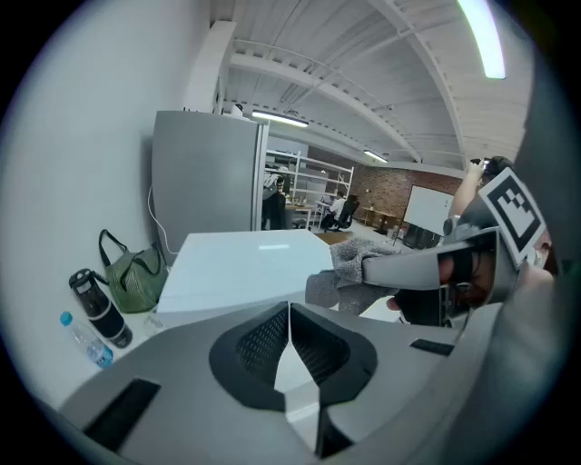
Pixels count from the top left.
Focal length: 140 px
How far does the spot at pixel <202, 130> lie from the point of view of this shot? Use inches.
18.5 in
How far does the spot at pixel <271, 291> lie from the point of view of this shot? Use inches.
9.3 in
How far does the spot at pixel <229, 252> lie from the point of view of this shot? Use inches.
13.2 in
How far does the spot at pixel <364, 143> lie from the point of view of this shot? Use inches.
118.2 in
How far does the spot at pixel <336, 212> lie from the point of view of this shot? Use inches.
127.2 in
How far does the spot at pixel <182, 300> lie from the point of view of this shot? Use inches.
6.9 in
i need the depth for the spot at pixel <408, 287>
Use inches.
3.7 in
